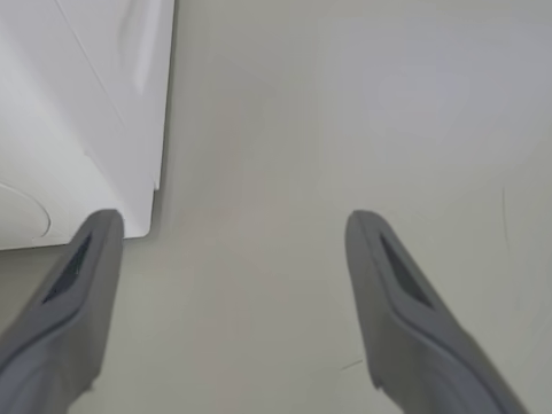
<question>Point <529, 103> — depth? Round it.</question>
<answer>Around 0.42 m</answer>
<question>For my depth test, please say which of point <508, 36> and point <219, 376> is the farther object.</question>
<answer>Point <508, 36></answer>
<question>Judging from the image, how far is point <135, 376> from point <508, 36>? Round it.</question>
<answer>Around 0.37 m</answer>
<question>Checking: how far is point <433, 26> from my camera right now? Round it.</question>
<answer>Around 0.46 m</answer>
<question>Of point <220, 180> and point <135, 376>, which has the smaller depth?</question>
<answer>Point <135, 376></answer>
